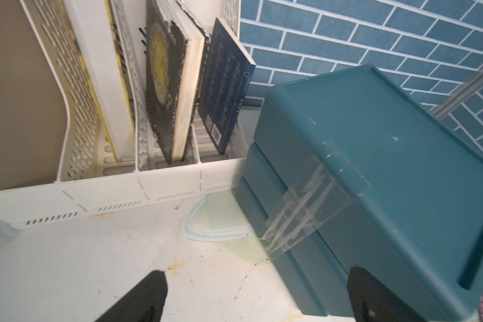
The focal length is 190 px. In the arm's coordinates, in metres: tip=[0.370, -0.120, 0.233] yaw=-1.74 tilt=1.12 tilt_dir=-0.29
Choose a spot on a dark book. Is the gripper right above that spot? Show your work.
Dark book: pixel (229, 63)
Going straight down, the gripper lands at: (219, 295)
Offset right in the image ≈ -0.029 m (measured in the arm's xy plane; from this camera angle, the point appears right of the landing spot)
Offset up in the image ≈ 0.282 m
Image right, in the arm's axes = (cos(yaw), sin(yaw)) = (cos(-1.74), sin(-1.74)) = (-0.168, -0.986)
Image up, in the arm's axes = (-sin(yaw), cos(yaw)) = (0.986, -0.168)
Move = offset right × image right + offset up × image up = -0.029 × (-0.168, -0.986) + 0.282 × (0.986, -0.168) = (0.283, -0.019) m
New position = tip + move = (0.370, -0.120) + (0.283, -0.019) = (0.653, -0.139) m
Length of the move = √(0.283² + (-0.019)²) = 0.284 m
Lined up (within 0.02 m)? 0.284 ≥ 0.02, so no
